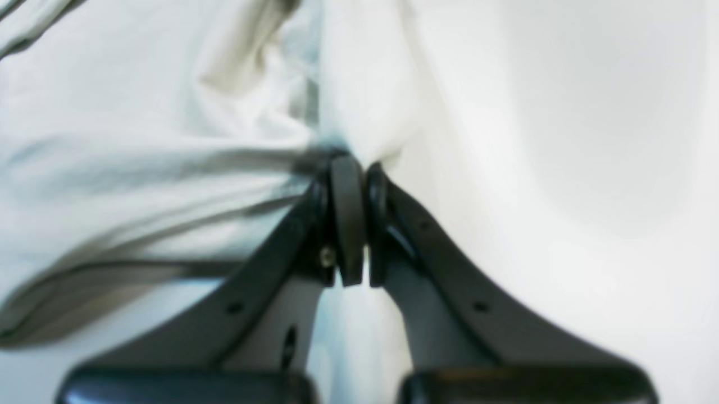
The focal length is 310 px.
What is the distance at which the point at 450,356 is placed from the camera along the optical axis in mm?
61

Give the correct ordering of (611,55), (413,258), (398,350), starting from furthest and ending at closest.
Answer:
(611,55), (398,350), (413,258)

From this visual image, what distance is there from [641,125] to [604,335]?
3.94 inches

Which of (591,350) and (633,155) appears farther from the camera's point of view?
(633,155)

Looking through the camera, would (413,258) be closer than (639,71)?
Yes

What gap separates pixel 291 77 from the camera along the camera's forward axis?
15.1 cm

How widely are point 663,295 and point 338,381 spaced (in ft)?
0.438

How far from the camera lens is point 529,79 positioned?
156 millimetres

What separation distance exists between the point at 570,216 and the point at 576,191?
1.2 centimetres

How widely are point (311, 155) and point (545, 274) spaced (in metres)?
0.110

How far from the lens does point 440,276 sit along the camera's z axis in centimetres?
6.6

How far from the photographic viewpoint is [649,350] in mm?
116

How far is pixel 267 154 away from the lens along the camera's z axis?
133 millimetres

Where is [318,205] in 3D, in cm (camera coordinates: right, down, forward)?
(-1.3, 0.1, 9.6)

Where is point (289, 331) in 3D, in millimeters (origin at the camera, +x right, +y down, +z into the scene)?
(-17, 30, 72)

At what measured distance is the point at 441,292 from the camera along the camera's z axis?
62 millimetres

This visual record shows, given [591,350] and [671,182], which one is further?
[671,182]

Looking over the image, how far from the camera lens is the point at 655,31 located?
0.162 metres

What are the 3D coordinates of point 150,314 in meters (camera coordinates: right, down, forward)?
(-0.086, 0.046, 0.126)

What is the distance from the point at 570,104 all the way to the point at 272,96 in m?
0.146

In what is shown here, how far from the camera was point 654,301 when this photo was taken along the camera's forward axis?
121 mm

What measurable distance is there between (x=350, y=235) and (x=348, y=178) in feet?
0.062

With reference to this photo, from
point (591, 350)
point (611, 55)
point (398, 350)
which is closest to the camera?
point (591, 350)
